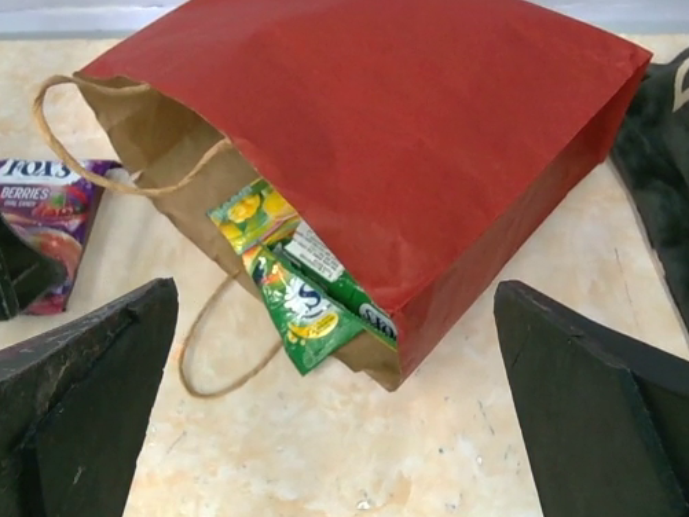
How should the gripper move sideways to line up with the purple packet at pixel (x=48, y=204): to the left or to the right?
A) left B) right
A
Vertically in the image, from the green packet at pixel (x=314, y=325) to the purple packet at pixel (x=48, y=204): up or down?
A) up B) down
A
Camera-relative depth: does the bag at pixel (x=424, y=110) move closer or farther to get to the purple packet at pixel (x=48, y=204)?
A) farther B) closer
A
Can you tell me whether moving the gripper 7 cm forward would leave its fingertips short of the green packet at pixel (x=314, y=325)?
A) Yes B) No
A
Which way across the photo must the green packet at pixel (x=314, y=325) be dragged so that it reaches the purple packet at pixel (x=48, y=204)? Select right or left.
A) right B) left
B
